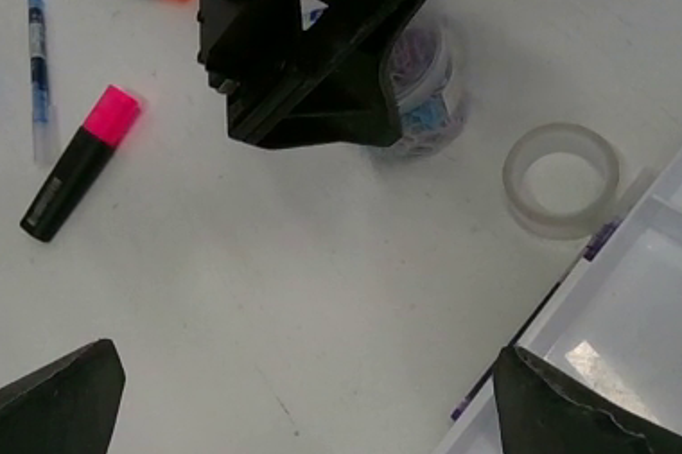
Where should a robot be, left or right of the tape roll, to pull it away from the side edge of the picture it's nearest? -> left
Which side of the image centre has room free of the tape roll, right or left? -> left
